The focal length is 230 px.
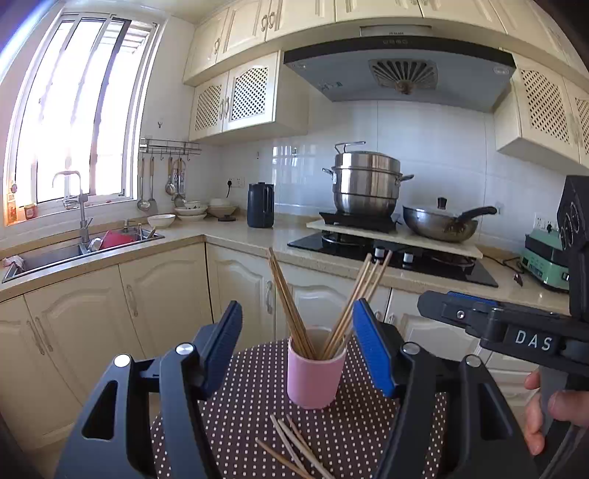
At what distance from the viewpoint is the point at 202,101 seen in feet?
3.868

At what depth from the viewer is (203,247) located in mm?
967

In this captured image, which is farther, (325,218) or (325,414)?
(325,218)

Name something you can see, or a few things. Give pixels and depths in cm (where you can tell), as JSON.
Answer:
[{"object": "pink cup", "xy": [313, 380], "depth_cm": 25.8}, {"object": "sink", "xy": [74, 254]}, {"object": "dark kettle", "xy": [260, 205], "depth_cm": 109.4}, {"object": "hob", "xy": [398, 254], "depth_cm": 73.6}, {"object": "wok", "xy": [442, 221], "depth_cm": 61.0}, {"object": "steel steamer pot", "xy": [364, 181], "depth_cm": 76.3}]

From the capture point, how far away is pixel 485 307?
9.1 centimetres

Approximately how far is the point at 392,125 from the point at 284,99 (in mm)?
561

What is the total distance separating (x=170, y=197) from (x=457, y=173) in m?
1.658

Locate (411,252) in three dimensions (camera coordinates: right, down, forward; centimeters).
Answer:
(36.2, 2.0, 65.3)

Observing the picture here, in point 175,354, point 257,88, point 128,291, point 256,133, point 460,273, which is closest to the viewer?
point 175,354

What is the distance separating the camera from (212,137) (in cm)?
122.3

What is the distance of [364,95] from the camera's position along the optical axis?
3.089 ft

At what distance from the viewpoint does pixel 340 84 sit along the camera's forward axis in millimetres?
853

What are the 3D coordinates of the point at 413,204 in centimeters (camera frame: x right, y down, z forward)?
(58.0, -20.6, 100.1)

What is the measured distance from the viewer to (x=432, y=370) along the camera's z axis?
0.059 m

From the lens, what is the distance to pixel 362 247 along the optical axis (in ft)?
2.718

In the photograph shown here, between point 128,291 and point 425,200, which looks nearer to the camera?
point 128,291

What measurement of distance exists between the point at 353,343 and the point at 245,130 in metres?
1.160
